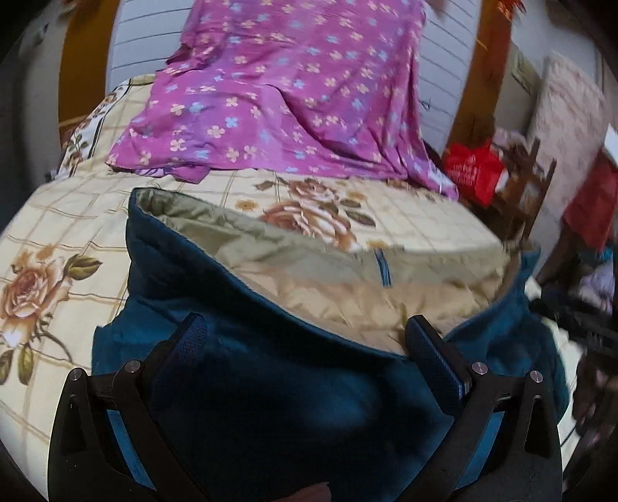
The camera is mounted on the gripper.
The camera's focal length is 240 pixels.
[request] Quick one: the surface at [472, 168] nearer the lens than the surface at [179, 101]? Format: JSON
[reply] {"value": false}
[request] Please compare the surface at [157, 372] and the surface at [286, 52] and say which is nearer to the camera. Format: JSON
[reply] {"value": "surface at [157, 372]"}
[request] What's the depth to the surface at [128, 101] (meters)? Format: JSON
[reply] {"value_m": 0.506}
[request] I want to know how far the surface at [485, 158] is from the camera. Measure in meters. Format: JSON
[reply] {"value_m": 0.934}
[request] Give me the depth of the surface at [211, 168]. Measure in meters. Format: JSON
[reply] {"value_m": 0.547}
